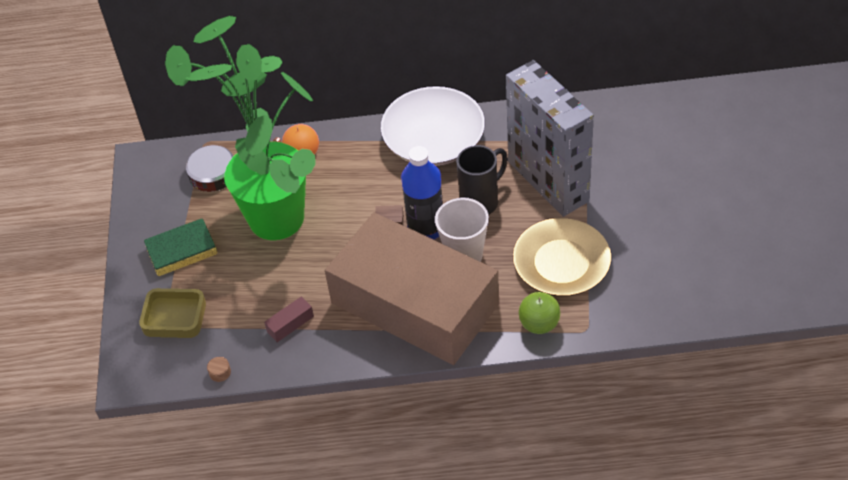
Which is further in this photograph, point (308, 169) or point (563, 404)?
point (563, 404)

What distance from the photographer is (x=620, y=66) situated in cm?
268.0

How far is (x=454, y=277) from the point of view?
2.037 m

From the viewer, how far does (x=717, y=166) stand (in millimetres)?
2260

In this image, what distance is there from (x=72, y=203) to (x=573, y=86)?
131.5 cm

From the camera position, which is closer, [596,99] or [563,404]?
[596,99]

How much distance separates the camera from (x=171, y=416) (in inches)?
112.55

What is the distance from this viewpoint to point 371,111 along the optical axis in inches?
106.91

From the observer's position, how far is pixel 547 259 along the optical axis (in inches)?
84.80

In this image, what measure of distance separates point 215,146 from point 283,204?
0.833ft

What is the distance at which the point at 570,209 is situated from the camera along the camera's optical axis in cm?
220.9

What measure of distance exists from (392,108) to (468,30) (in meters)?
0.318

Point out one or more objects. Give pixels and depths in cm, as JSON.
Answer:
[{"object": "plate", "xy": [562, 256], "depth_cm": 215.6}, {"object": "box", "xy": [413, 287], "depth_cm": 203.0}]

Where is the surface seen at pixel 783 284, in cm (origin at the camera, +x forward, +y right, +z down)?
(209.8, 57.1, 7.1)

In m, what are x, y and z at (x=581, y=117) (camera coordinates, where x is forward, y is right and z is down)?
(2.061, 0.246, -0.191)

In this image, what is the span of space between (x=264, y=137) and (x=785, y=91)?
96.5 cm

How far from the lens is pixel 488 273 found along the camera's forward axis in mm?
2037

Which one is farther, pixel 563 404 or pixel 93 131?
pixel 93 131
